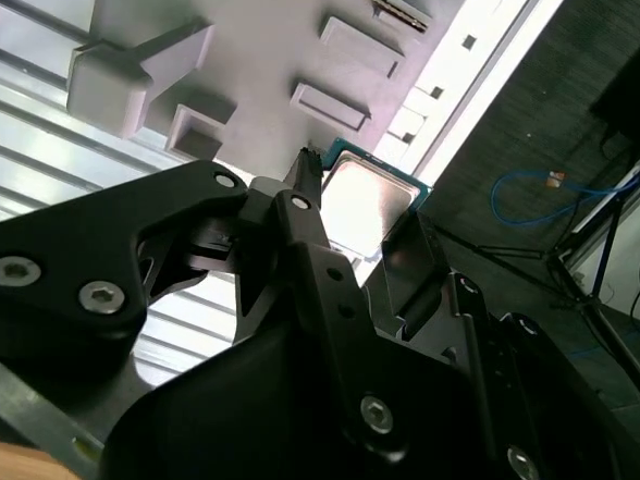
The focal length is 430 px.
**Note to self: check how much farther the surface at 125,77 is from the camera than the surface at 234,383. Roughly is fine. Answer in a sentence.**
The front-to-back separation from the surface at 234,383 back to the surface at 125,77 is 109 mm.

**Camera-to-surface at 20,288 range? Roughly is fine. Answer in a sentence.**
The camera sees the surface at 20,288 at a depth of 62 mm.

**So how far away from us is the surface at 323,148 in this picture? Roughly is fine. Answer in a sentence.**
The range from the camera to the surface at 323,148 is 338 mm.

